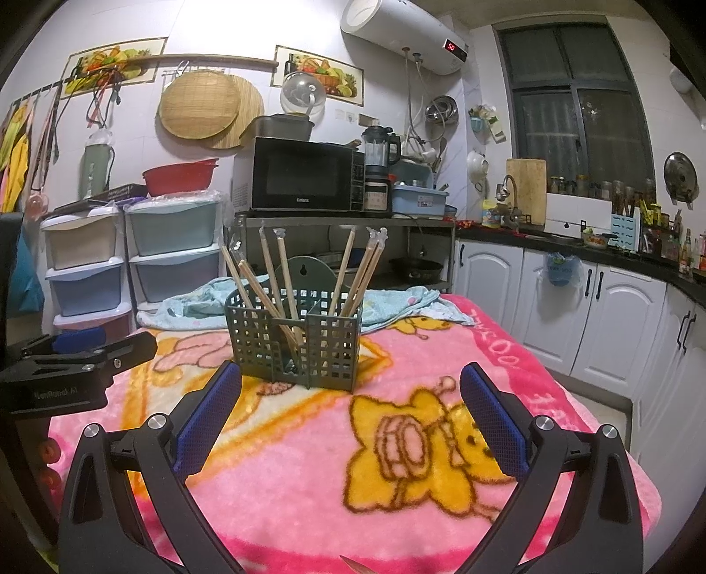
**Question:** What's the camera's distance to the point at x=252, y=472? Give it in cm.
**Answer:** 19.7 cm

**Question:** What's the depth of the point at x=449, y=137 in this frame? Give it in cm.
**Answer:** 160.5 cm

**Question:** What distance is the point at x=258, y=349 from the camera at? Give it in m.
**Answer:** 0.337 m

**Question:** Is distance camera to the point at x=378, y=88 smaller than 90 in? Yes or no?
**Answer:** Yes

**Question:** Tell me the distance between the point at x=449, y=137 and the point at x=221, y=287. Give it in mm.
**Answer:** 1754 mm

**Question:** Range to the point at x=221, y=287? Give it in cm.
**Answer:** 71.3 cm

